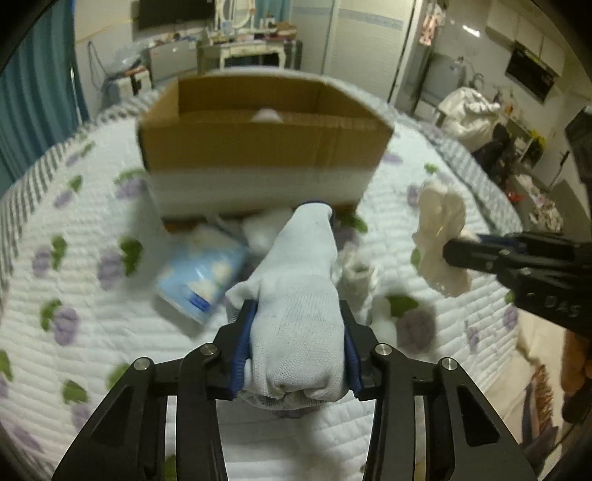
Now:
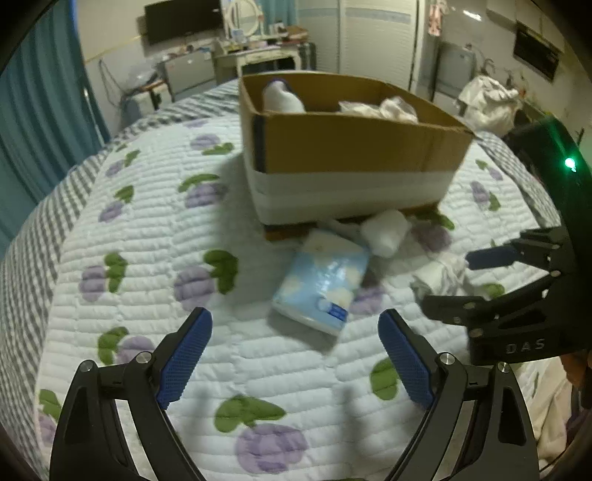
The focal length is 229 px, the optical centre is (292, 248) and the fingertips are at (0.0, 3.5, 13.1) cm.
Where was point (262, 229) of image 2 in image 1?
[166, 221]
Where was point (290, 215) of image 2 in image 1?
[179, 210]
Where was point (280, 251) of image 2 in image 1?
[173, 242]
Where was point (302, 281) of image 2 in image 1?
[175, 271]
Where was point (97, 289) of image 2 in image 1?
[44, 267]
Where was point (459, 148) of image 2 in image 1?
[370, 148]
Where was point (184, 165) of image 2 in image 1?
[125, 159]
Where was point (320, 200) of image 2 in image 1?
[201, 197]
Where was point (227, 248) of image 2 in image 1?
[136, 236]
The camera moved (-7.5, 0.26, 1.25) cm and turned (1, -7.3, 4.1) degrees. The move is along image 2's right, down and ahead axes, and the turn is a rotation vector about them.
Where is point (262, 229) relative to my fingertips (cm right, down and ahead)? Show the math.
Match in image 1: (166, 221)
Lens distortion: too large to triangulate
Depth ≈ 21.1 cm
Right of the camera = (x - centre x) · depth / focal length = (262 - 292) · 21.1 / 229 = -2.8 cm
Down from the camera = (y - centre y) · depth / focal length = (229 - 248) · 21.1 / 229 = -1.8 cm
From the fingertips = (right, down, depth) - fingertips = (-2.8, -1.8, 21.1) - (0.0, 3.5, 13.1) = (-2.8, -5.3, 8.0) cm
Is that point where the fingertips would close? no
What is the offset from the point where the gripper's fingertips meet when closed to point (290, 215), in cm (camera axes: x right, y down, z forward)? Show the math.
Match in image 1: (179, 210)
Lens distortion: too large to triangulate
Depth ≈ 17.4 cm
Right of the camera = (x - centre x) · depth / focal length = (290 - 292) · 17.4 / 229 = -0.2 cm
Down from the camera = (y - centre y) · depth / focal length = (215 - 248) · 17.4 / 229 = -2.5 cm
From the fingertips = (right, down, depth) - fingertips = (-0.2, -2.5, 17.4) - (0.0, 3.5, 13.1) = (-0.2, -6.0, 4.3) cm
Is that point where the fingertips would close? no
